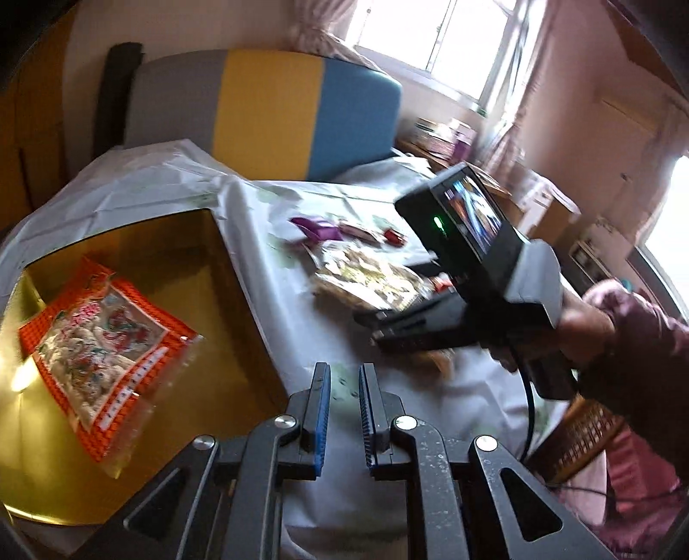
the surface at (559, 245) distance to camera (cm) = 204.5
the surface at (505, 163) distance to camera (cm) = 136.7
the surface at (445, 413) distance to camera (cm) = 21.3
